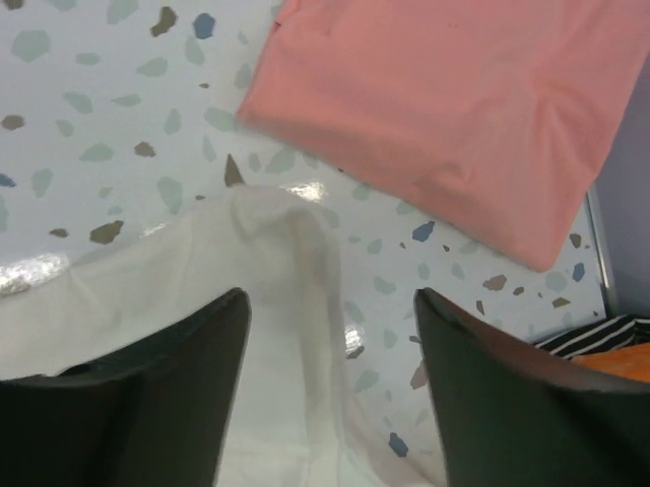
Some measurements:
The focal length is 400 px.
which way to nudge the arm for the white cloth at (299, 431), left or right

Left

